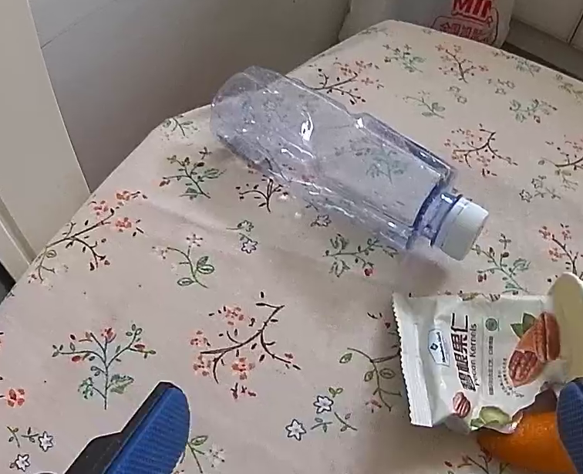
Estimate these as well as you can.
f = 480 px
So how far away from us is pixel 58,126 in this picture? Somewhere near 251 millimetres.
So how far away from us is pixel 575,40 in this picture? Somewhere near 772 millimetres.
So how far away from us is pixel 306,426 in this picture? Somewhere near 212 millimetres.
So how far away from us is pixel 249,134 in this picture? Somewhere near 282 millimetres.
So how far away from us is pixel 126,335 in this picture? Somewhere near 236 millimetres.
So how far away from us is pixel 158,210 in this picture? Somewhere near 282 millimetres.
